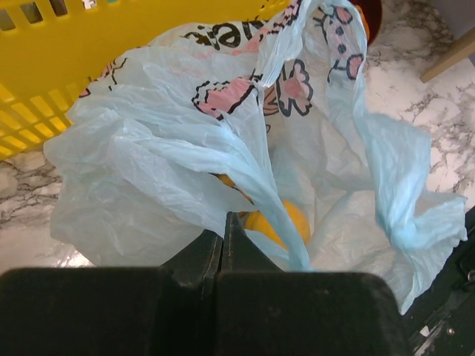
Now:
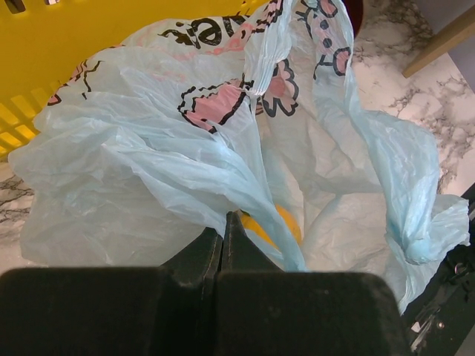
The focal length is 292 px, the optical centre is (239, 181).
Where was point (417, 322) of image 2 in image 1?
[426, 327]
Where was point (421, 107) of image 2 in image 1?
[438, 113]
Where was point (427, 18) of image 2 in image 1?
[448, 24]
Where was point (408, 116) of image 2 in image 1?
[424, 121]
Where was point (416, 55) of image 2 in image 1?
[435, 60]
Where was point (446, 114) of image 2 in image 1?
[465, 120]
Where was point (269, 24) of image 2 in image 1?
[284, 26]
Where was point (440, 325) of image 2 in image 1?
[450, 331]
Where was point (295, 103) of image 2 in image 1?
[309, 104]
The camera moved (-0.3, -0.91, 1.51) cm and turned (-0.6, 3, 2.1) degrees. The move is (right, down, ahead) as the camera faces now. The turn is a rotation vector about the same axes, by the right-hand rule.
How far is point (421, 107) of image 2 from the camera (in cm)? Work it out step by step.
Match in image 1: (438, 113)
Lens distortion: small
Corrected for the turn = (438, 113) rotated by (0.6, -3, -2.1) degrees = (414, 105)
Parallax in x = 414 - 421 = -7 px, too small to triangulate
Estimated depth ≈ 54.8 cm
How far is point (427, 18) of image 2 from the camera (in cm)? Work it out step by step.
Match in image 1: (448, 24)
Lens distortion: small
Corrected for the turn = (448, 24) rotated by (0.6, -3, -2.1) degrees = (421, 18)
Parallax in x = 421 - 427 = -6 px, too small to triangulate
Estimated depth ≈ 63.4 cm
